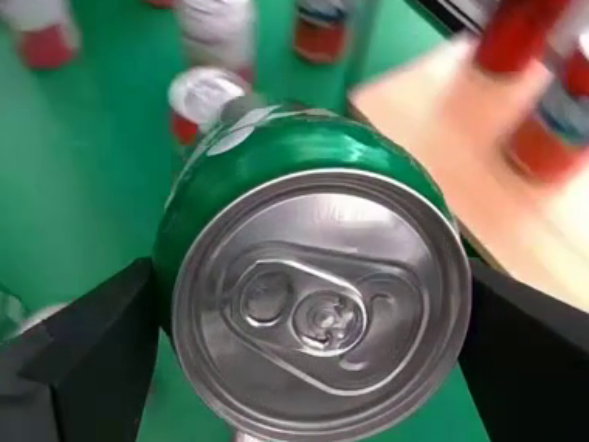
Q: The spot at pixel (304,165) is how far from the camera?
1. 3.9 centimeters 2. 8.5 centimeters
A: 2
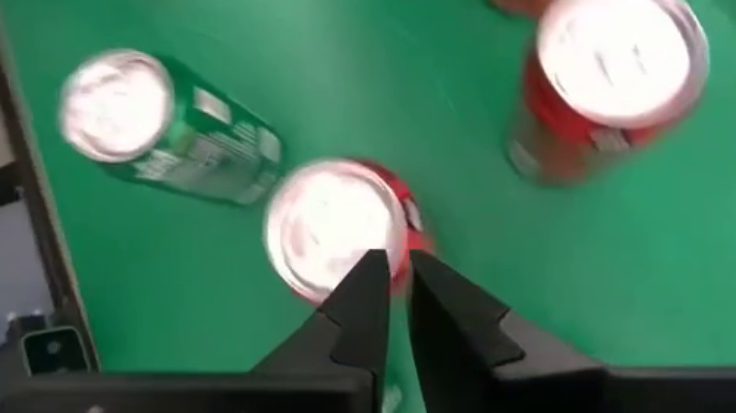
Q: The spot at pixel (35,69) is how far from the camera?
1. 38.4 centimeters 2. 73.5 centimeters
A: 1
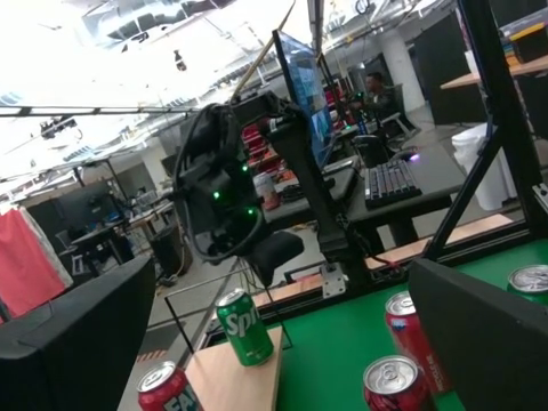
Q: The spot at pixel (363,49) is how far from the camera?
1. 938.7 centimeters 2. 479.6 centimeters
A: 2
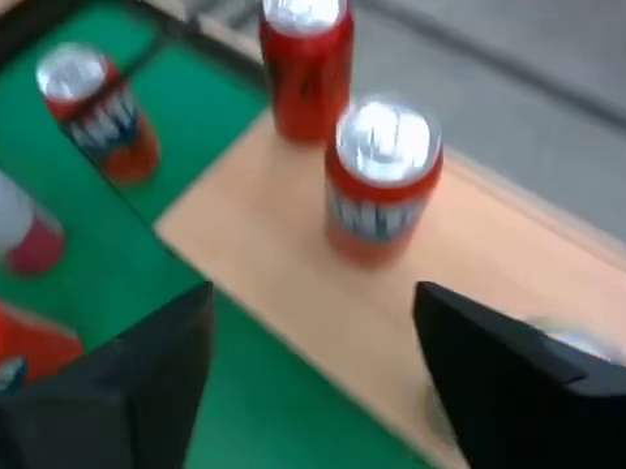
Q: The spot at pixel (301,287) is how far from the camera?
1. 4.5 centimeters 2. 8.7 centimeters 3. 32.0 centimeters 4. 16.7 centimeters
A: 3
